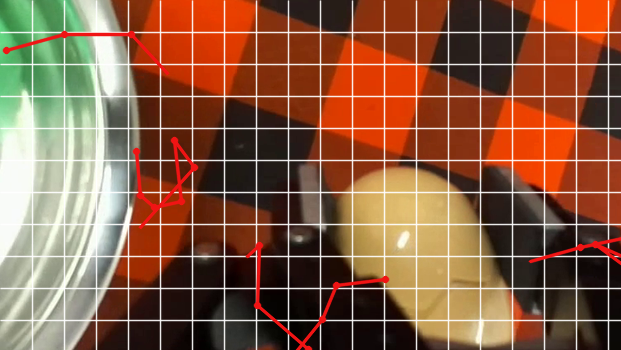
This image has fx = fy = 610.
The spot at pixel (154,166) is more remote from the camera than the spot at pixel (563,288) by 0.122 metres.
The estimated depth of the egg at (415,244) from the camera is 0.147 metres.
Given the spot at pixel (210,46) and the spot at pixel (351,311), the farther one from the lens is the spot at pixel (210,46).
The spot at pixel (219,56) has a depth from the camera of 0.248 metres.
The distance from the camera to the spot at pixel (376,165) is 0.270 metres.
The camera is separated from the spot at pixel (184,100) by 0.246 metres.
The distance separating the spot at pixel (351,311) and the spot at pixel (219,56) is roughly 0.172 metres.
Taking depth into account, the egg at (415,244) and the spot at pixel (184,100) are 0.133 metres apart.
